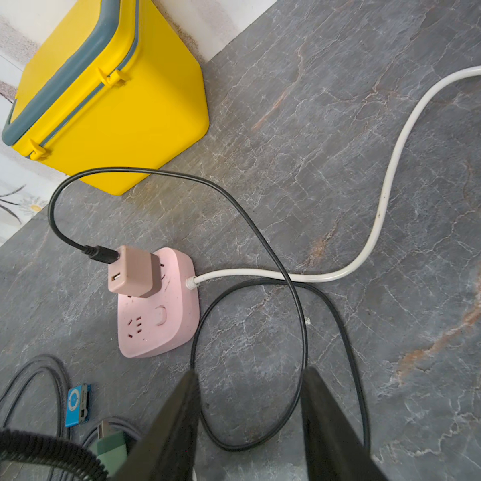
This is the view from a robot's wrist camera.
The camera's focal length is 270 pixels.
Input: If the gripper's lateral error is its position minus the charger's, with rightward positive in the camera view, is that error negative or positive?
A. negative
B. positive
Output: B
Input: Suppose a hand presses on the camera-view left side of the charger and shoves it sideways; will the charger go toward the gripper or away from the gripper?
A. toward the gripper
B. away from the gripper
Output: A
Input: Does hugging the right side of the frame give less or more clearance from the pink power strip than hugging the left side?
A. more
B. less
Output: A
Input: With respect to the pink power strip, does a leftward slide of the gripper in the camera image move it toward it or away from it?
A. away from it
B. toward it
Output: B
